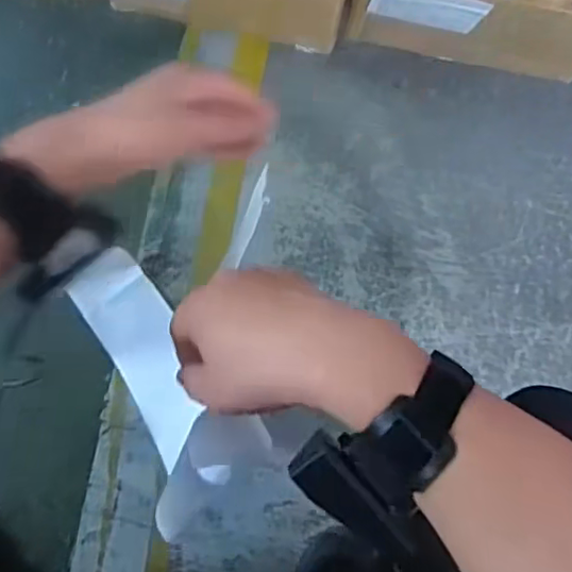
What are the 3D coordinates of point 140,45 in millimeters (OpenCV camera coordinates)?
(-168, -278, 652)

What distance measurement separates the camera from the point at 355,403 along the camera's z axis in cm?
31.6

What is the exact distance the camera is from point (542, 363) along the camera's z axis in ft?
2.287

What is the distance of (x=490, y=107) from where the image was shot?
67.3 cm

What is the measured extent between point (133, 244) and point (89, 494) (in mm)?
270

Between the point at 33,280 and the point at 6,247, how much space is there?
0.087 feet

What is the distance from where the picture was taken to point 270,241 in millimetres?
688

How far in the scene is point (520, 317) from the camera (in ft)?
2.285

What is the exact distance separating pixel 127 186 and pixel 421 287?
350 millimetres

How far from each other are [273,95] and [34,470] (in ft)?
1.588

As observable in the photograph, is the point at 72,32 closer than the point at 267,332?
No

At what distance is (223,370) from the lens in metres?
0.350

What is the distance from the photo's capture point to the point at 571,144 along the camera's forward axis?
0.681 metres

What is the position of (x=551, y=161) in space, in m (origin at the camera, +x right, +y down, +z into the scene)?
(0.305, -0.147, 0.683)

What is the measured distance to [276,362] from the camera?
32.7 centimetres

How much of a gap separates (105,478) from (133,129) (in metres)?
0.453

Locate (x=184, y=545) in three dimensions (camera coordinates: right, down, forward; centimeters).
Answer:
(-10.7, 26.2, 71.1)

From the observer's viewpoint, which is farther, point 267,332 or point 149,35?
point 149,35

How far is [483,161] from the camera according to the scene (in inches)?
26.72

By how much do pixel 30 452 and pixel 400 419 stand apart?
1.715ft
